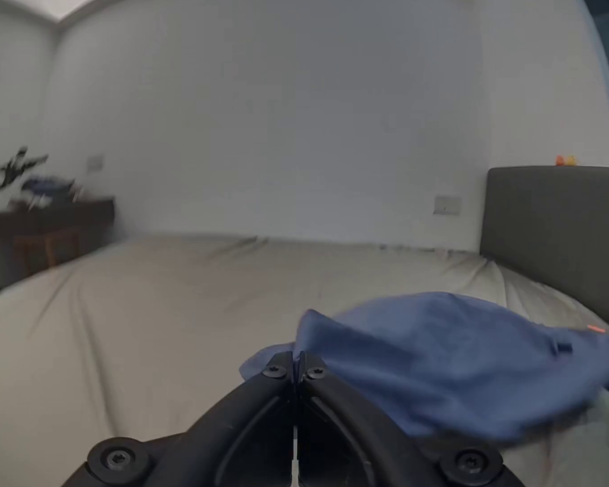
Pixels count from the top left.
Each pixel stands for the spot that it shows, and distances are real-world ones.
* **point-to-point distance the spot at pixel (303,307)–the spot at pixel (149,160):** 1257 mm
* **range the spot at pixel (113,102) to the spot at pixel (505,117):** 2322 mm
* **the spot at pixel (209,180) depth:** 1274 mm
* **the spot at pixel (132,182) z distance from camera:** 1280 mm
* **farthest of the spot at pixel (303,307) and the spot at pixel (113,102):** the spot at pixel (113,102)
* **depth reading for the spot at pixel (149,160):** 1247 mm
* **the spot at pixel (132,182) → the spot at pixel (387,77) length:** 1572 mm
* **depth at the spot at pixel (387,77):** 1124 mm
